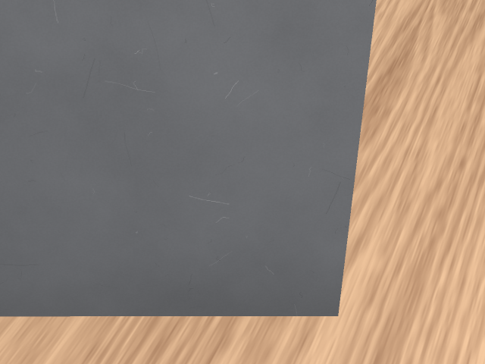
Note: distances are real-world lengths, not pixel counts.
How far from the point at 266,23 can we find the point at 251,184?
0.243ft

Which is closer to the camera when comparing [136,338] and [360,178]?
[136,338]

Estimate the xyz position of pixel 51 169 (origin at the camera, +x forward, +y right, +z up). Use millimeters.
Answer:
(466, -79, 5)

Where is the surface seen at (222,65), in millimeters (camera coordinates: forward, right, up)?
(445, -8, 46)

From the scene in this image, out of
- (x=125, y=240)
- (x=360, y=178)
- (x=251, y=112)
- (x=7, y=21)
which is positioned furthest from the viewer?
(x=360, y=178)

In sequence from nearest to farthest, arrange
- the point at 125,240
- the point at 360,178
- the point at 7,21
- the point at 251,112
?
the point at 7,21 < the point at 251,112 < the point at 125,240 < the point at 360,178

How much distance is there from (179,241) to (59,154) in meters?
0.066

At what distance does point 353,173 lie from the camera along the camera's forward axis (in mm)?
476

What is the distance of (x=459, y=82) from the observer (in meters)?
0.724

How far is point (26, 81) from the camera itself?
443 mm

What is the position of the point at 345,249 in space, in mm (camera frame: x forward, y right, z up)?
(497, 45, -30)

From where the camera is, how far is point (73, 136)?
1.503ft

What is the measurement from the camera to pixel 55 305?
1.655ft

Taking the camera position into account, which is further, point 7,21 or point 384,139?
point 384,139

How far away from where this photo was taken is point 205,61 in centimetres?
44.3

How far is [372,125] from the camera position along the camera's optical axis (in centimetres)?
67.0

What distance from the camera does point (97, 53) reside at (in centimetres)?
43.9

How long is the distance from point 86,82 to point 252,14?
7.1 centimetres

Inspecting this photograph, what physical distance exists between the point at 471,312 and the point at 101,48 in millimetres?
215

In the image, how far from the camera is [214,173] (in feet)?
1.548

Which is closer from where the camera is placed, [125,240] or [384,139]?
[125,240]

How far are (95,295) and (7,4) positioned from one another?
0.469 ft

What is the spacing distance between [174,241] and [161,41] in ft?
0.315
